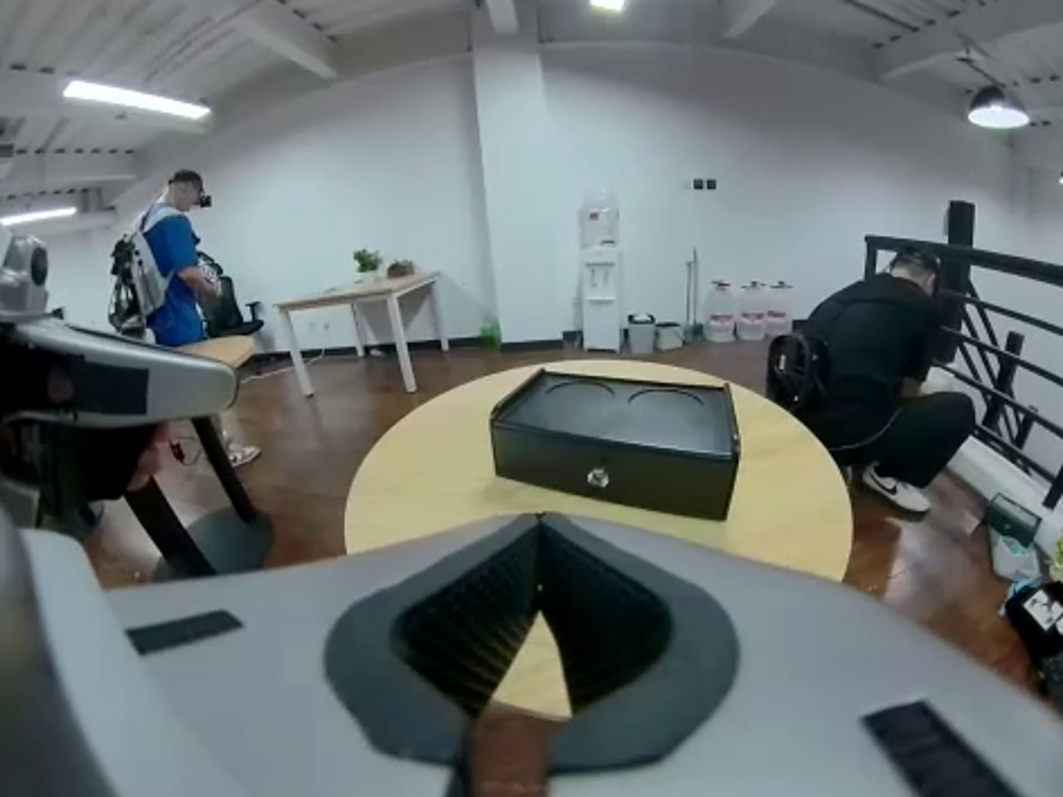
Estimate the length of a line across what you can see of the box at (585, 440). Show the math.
Real size ~ 22.8 cm
Edge pixels: (492, 432), (737, 454)
Apparent size = sqrt((737 - 492)**2 + (454 - 432)**2) = 246 px
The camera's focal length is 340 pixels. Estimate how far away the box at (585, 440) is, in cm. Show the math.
Depth = focal length * real size / apparent size = 340 * 22.8 / 246 = 31.5 cm
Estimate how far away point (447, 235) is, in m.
2.843
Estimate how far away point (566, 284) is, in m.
2.901
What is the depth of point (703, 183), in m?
2.545
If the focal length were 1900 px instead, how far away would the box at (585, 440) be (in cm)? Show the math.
Depth = focal length * real size / apparent size = 1900 * 22.8 / 246 = 176.1 cm
